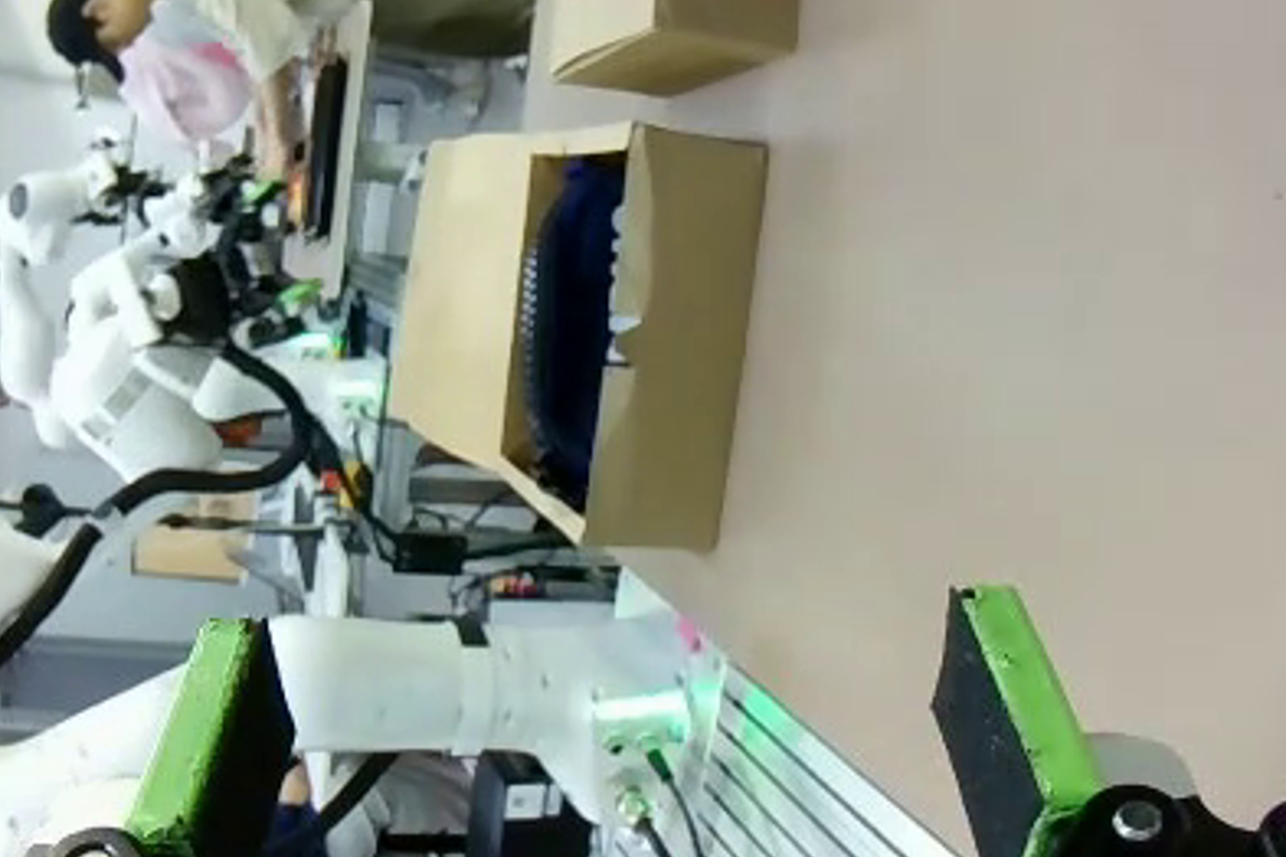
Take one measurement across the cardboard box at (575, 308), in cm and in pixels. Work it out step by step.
Physical size ≈ 24.1 cm
Opposite edges: (546, 516), (601, 128)
Apparent size = √((601 - 546)² + (516 - 128)²) = 392 px
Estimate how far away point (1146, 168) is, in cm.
38.9
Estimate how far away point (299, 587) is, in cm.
295.3
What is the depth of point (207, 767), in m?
0.114
